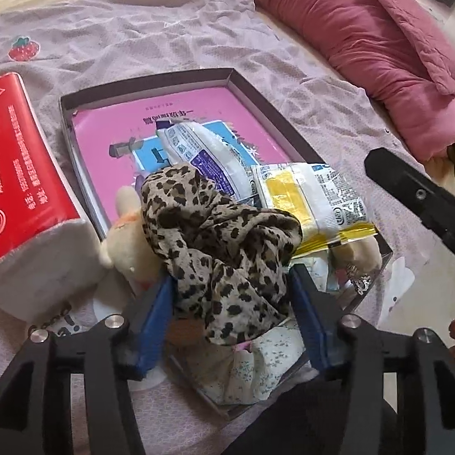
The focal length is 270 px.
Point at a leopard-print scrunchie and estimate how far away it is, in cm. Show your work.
Location: (225, 250)
Opposite edges: (142, 225), (285, 295)
Size in pixels = sqrt((285 - 142)^2 + (295 - 225)^2) = 159 px
Real size: about 7.1 cm
Distance from the camera = focal length * real size / size in pixels = 270 * 7.1 / 159 = 12.1 cm
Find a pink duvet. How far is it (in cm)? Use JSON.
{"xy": [346, 7], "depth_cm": 48.7}
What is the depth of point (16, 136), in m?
0.120
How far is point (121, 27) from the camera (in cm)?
36.4
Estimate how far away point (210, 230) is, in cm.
12.0
